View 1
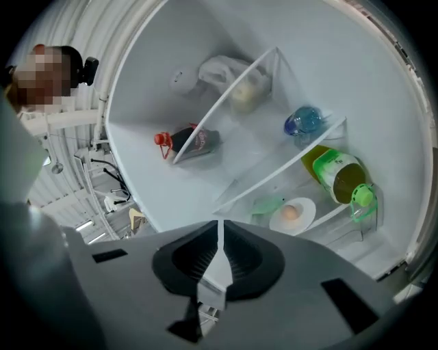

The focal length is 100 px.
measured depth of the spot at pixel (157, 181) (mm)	248
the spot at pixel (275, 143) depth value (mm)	422
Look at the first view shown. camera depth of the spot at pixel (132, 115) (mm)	259
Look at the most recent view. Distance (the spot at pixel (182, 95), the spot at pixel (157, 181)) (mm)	335
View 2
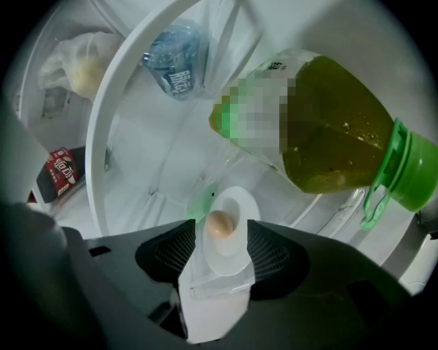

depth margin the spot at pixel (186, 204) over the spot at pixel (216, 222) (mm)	242
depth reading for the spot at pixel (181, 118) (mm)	272
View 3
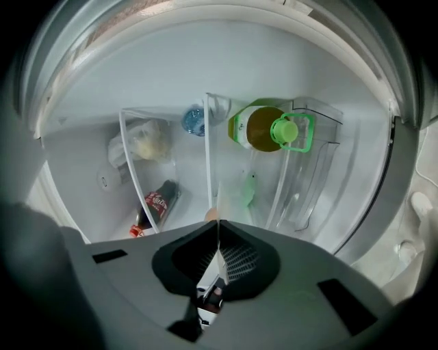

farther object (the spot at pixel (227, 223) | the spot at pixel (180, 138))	spot at pixel (180, 138)
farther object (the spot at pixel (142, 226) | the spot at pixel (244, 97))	spot at pixel (142, 226)
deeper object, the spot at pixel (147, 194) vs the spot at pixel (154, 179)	spot at pixel (154, 179)
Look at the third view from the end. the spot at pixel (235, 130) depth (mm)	480
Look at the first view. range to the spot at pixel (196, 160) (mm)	419
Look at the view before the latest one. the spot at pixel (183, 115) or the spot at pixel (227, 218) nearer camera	spot at pixel (227, 218)
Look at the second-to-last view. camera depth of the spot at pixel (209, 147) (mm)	322
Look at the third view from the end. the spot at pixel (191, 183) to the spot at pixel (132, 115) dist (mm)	310
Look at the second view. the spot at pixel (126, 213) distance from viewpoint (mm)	230
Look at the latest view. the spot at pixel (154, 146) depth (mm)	317
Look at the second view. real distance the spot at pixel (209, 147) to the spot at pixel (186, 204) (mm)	247
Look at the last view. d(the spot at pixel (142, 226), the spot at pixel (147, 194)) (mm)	137
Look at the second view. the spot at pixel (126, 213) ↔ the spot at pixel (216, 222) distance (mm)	276
